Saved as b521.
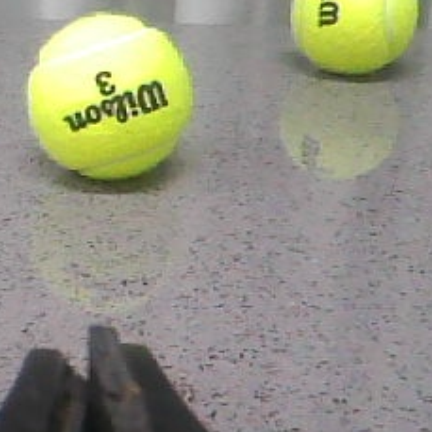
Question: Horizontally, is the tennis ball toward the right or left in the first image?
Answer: Left.

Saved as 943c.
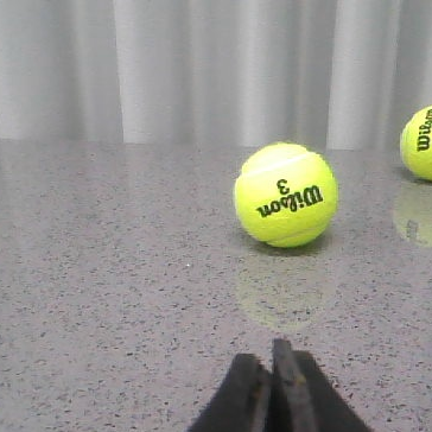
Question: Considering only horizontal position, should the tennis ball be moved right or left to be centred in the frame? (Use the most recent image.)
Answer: Left.

